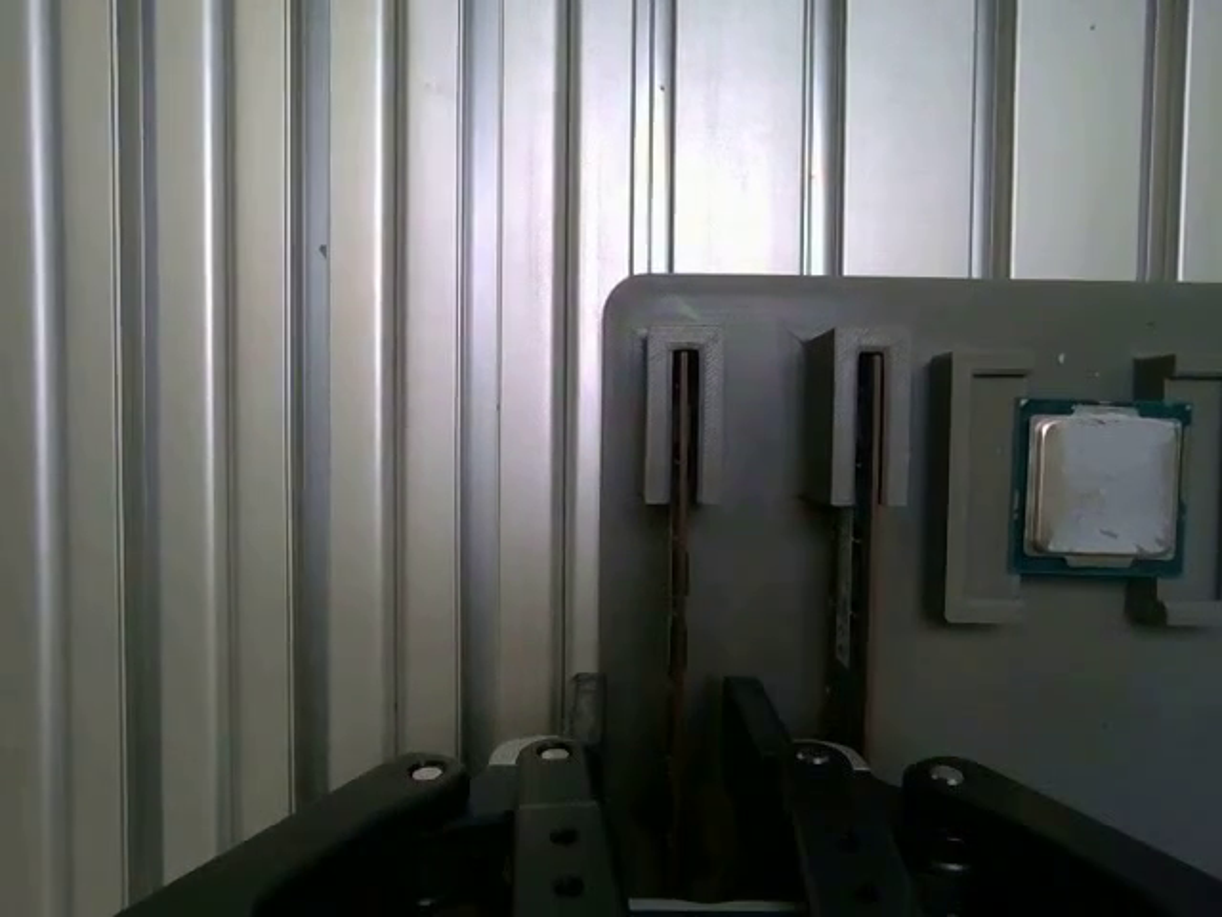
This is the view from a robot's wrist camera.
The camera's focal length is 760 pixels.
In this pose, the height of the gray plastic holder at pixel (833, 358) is 2.5 centimetres.
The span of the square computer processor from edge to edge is 3.4 centimetres.
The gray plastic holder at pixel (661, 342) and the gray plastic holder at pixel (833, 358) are 3.4 centimetres apart.
